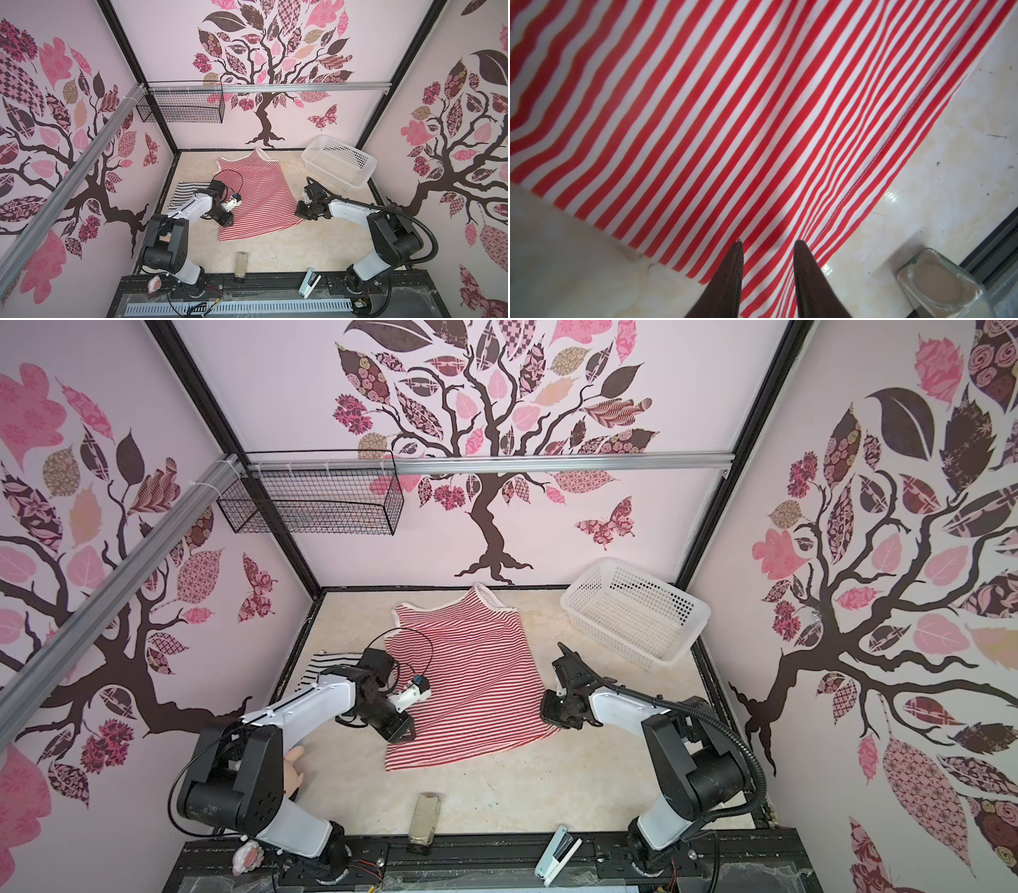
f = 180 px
Horizontally, the striped cloth near column 730, row 110 is offset from the gripper to the left.
To be level with the striped cloth near column 730, row 110, the gripper must still advance 3.6 cm.
Seen from the wrist camera, the striped cloth near column 730, row 110 sits off the gripper axis vertically, at 6.4 cm up.
